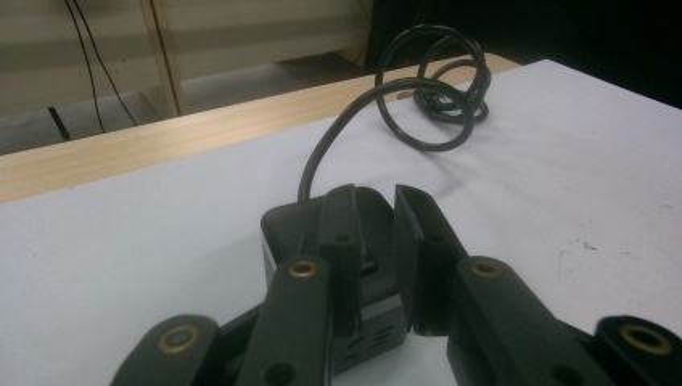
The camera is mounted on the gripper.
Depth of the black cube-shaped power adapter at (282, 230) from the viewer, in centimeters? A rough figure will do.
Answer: Depth: 14 centimeters.
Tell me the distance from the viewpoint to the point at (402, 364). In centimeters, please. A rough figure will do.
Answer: I'd estimate 16 centimeters.
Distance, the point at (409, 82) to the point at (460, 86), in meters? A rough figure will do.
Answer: It comes to 0.24 meters.
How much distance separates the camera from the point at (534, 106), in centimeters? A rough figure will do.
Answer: Looks like 39 centimeters.
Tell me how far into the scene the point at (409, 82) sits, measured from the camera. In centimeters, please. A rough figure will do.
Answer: It's roughly 21 centimeters from the lens.
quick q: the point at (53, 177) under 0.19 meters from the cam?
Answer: nope
